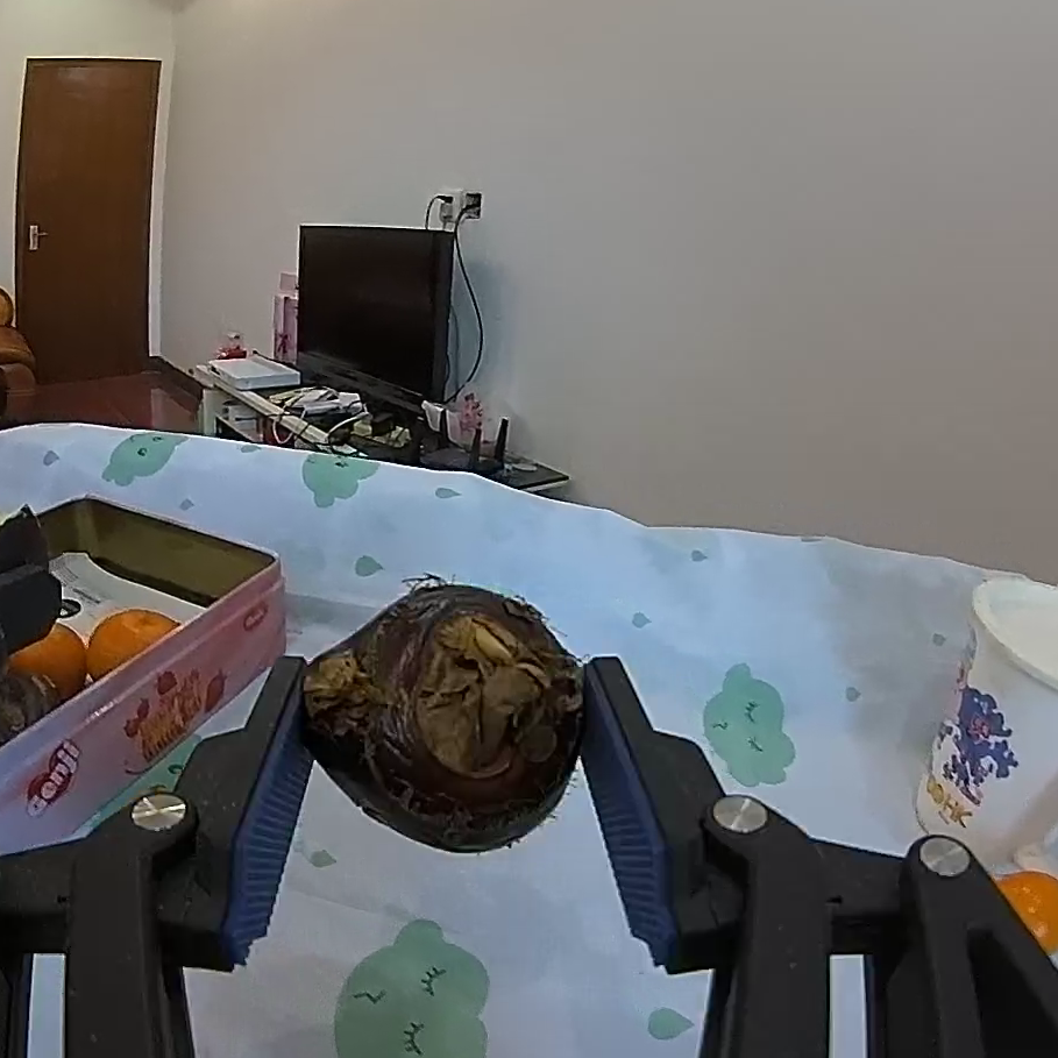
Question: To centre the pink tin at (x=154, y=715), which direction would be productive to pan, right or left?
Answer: Left.

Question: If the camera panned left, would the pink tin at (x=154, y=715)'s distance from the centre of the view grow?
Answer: No.

